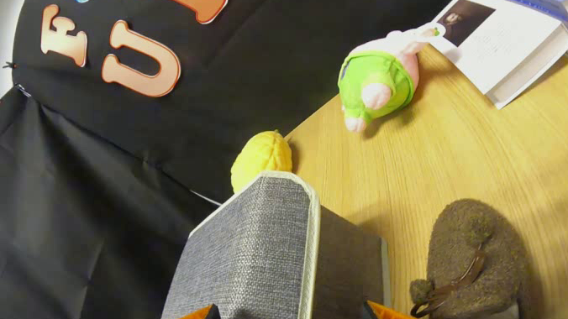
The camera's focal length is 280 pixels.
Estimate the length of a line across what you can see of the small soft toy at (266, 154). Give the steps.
Actual span ≈ 14.1 cm
Edges: (231, 169), (288, 146)
Span in pixels = √((288 − 231)² + (169 − 146)²) = 61 px
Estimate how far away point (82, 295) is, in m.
0.711
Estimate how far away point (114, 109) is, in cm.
87.6
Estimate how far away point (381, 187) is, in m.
0.361
